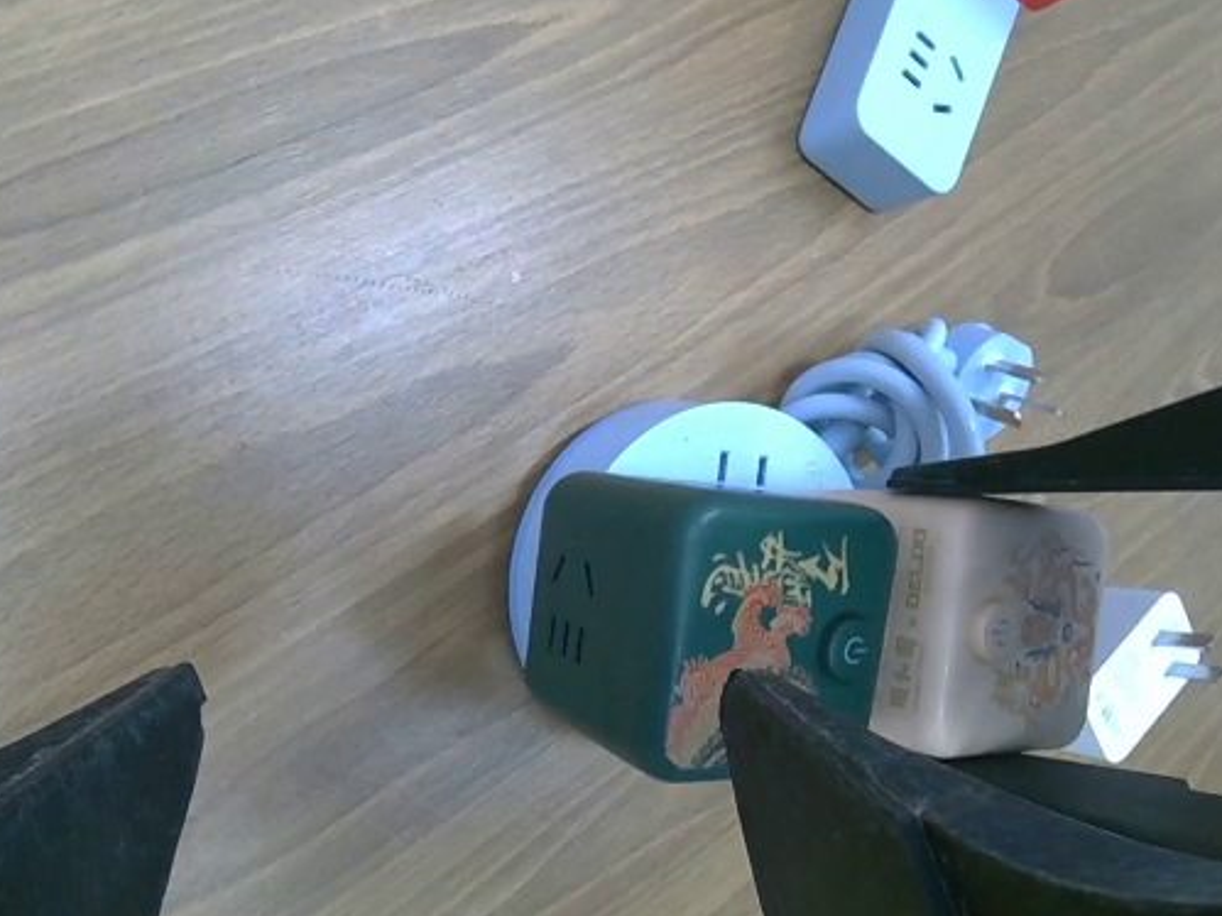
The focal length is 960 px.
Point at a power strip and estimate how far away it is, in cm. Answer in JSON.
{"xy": [914, 64], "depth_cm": 27.4}
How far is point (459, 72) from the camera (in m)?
0.24
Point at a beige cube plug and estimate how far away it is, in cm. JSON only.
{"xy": [995, 606], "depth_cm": 19.8}
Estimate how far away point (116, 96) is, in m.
0.21
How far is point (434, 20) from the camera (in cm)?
24.1
